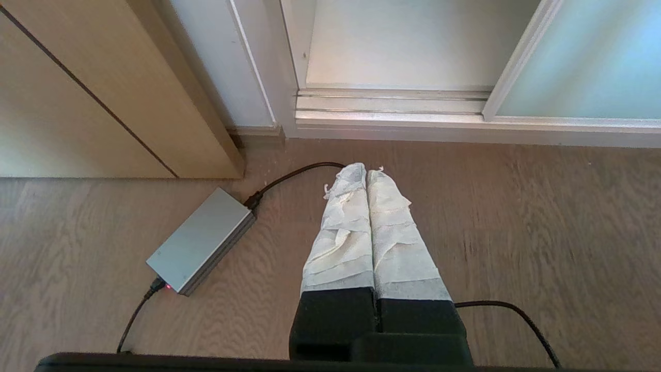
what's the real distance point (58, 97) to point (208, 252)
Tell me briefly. A straight line from point (58, 97) to point (208, 252) would be 14.1 inches long.
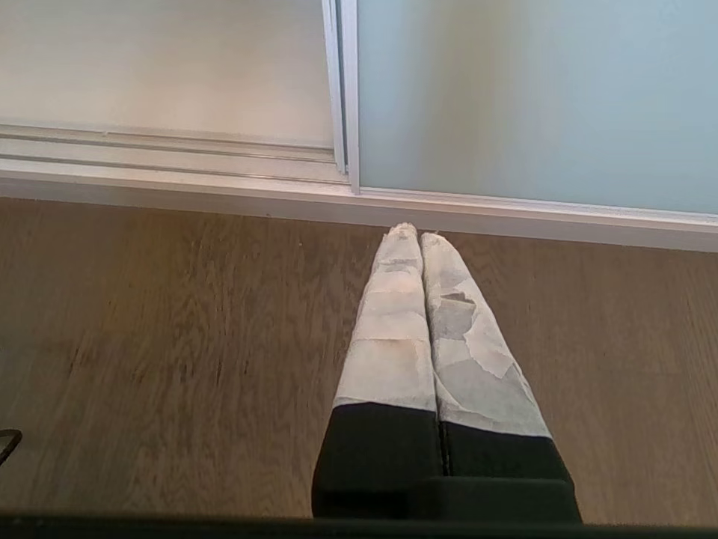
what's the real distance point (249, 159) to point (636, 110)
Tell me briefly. A straight line from point (249, 159) to point (636, 110) would be 22.4 inches long.
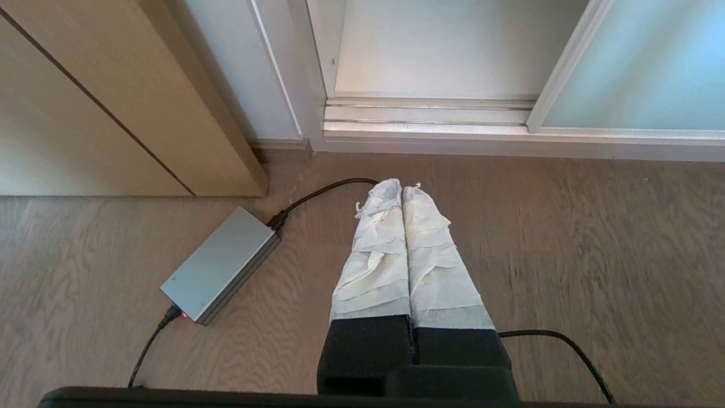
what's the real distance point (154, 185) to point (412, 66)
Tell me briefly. A straight line from point (154, 185) to point (412, 66) would be 24.2 inches long.
